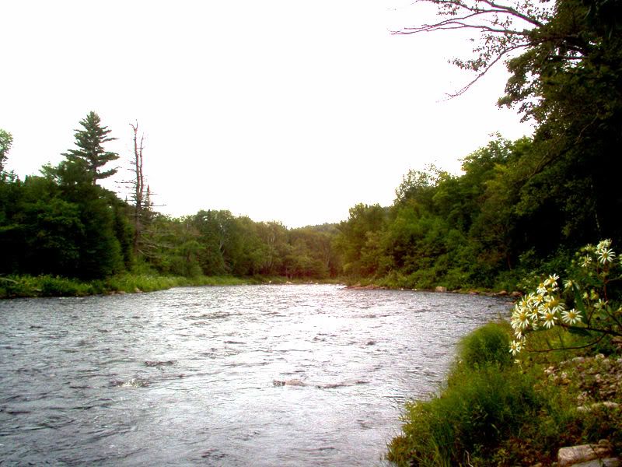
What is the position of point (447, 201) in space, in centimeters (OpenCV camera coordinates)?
(1474, -340, 4628)

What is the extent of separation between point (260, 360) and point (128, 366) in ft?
7.68

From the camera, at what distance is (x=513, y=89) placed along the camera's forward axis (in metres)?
12.2

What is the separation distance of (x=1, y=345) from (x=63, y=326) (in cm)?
296

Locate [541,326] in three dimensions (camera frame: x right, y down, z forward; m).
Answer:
(1.78, 0.72, 3.31)

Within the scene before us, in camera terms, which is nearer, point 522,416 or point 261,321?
point 522,416

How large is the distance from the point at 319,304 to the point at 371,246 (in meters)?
29.1

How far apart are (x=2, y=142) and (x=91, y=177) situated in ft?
96.9

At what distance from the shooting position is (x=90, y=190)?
30141 millimetres

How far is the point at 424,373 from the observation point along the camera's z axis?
23.4ft

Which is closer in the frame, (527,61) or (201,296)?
(527,61)

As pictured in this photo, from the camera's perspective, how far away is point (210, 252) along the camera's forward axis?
241ft

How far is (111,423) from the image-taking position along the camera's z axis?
16.0ft

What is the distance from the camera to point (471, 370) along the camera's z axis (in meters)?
6.09

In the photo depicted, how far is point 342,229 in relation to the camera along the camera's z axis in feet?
187

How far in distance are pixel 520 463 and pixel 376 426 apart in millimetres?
1766

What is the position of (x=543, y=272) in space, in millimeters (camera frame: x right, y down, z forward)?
(11604, 1924, 21422)

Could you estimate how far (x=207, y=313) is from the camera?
17.3 meters

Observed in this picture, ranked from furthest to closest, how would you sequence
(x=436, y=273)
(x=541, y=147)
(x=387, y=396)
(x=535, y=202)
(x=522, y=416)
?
(x=436, y=273), (x=535, y=202), (x=541, y=147), (x=387, y=396), (x=522, y=416)

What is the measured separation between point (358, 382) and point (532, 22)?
8.41 metres

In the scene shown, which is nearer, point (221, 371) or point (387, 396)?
point (387, 396)

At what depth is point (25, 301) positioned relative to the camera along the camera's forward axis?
64.2 ft

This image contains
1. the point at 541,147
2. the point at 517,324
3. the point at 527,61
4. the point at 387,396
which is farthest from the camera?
the point at 541,147
